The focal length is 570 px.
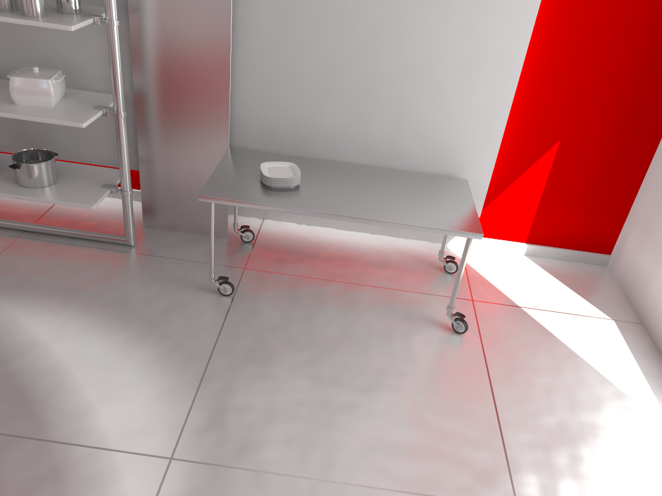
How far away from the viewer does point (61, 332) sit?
10.0 feet

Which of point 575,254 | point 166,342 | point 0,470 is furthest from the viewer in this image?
point 575,254

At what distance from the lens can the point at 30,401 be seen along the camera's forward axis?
264 centimetres

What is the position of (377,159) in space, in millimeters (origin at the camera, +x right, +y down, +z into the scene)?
(299, -575, 3710)

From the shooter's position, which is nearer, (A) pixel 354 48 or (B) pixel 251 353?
(B) pixel 251 353

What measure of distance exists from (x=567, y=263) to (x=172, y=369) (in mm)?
2943

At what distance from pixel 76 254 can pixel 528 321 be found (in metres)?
2.90

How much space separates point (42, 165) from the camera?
346 cm

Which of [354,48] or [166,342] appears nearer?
[166,342]

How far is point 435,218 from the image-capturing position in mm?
3165

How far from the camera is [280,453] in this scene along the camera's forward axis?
8.38 feet

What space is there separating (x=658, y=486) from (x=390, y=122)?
239 centimetres

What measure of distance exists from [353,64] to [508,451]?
2.28 meters

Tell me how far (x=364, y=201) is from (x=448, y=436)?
1326 mm

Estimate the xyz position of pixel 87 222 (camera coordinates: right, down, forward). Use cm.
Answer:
(-170, -18, 401)

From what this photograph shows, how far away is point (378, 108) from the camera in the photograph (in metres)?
3.54

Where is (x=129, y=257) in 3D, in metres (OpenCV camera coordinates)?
(-1.30, 0.06, 3.71)

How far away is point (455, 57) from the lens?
3.34 metres

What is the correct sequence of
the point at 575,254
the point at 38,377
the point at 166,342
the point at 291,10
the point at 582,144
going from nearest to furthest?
1. the point at 38,377
2. the point at 166,342
3. the point at 291,10
4. the point at 582,144
5. the point at 575,254

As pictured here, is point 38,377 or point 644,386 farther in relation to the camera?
point 644,386

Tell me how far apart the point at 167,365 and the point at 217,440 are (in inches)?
21.8

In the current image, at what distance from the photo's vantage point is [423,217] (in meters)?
3.16

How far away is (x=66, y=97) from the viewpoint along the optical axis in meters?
3.44
